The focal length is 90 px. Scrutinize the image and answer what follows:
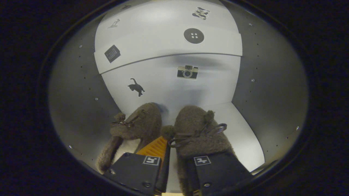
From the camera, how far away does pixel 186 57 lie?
14.0 cm

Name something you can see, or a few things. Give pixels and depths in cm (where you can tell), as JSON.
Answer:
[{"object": "shoe cabinet", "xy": [269, 90]}, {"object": "button sticker", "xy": [194, 36]}, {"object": "back panel", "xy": [168, 90], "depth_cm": 18.4}, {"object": "cat sticker", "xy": [136, 87], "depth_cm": 17.4}]

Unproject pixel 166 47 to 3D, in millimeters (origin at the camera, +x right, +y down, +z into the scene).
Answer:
(-18, -102, 125)

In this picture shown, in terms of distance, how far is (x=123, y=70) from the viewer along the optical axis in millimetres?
142

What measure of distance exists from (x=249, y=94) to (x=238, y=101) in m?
0.047

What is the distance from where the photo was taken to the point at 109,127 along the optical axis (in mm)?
152

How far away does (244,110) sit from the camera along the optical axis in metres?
0.173

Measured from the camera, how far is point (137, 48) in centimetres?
12.0

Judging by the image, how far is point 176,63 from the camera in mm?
147

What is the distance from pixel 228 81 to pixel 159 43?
17.4cm

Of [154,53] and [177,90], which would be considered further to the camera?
[177,90]

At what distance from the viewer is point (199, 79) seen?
0.565ft

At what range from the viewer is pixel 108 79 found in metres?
0.149

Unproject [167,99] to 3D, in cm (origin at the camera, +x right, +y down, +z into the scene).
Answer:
(-2.3, 0.3, 20.2)

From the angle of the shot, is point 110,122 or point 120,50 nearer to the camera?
point 120,50

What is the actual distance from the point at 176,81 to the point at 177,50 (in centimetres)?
7.1

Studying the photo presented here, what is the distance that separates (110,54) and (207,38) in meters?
0.193

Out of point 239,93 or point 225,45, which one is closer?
point 225,45
